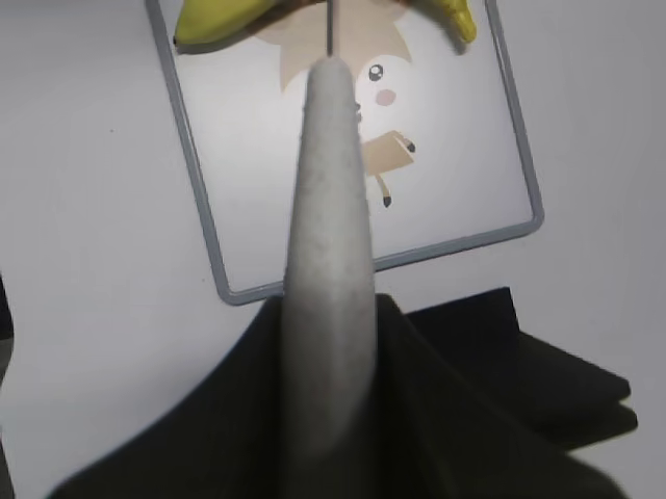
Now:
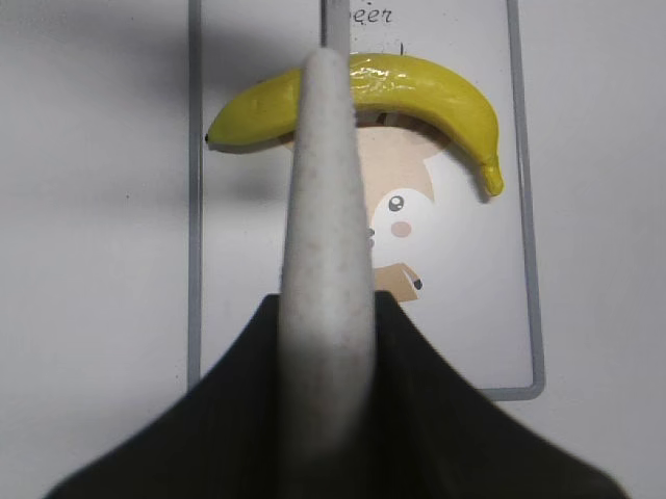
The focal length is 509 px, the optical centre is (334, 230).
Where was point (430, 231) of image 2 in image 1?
[413, 93]
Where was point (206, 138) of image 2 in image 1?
[174, 41]
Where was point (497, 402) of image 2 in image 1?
[503, 241]
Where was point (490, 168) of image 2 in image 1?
[460, 14]
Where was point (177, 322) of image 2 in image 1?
[190, 230]
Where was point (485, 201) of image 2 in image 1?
[461, 51]
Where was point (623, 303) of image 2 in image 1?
[605, 125]
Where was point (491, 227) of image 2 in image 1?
[471, 77]
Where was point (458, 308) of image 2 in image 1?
[453, 162]
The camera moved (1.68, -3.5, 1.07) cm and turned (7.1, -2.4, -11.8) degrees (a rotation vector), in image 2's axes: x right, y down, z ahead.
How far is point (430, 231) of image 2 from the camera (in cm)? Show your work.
Same point in image 1: (413, 93)
Lens distortion: small
Without the rotation = (413, 93) rotated by (-7.1, 2.4, 11.8) degrees = (452, 178)
Shift in y = 178 − 231 = -53 px
Pixels from centre = 178 − 230 = -52 px
Depth = (focal length × move down − pixels from centre × move ahead) ÷ shift = (509 × (-3.5) − (-52) × 1.07) ÷ (-53) = (-1781.5 − (-55.64)) ÷ (-53) = -1725.86 ÷ (-53) = 32.6 cm
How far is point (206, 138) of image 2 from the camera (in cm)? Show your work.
Same point in image 1: (174, 41)
Lens distortion: small
Without the rotation = (174, 41) rotated by (-7.1, 2.4, 11.8) degrees = (236, 86)
Shift in y = 86 − 138 = -52 px
Pixels from centre = 86 − 230 = -144 px
Depth = (focal length × move down − pixels from centre × move ahead) ÷ shift = (509 × (-3.5) − (-144) × 1.07) ÷ (-52) = (-1781.5 − (-154.08)) ÷ (-52) = -1627.42 ÷ (-52) = 31.3 cm
